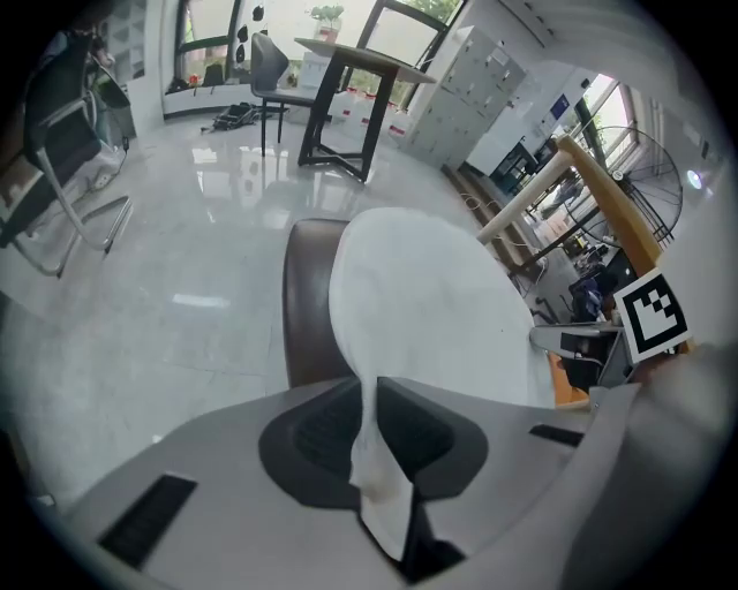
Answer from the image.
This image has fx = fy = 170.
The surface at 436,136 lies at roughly 189.4 centimetres from the camera.
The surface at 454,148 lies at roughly 202.1 centimetres from the camera.
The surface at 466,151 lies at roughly 204.7 centimetres from the camera.
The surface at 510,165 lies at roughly 246.6 centimetres from the camera.
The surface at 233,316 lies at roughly 50.9 centimetres from the camera.
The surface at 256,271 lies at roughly 61.4 centimetres from the camera.
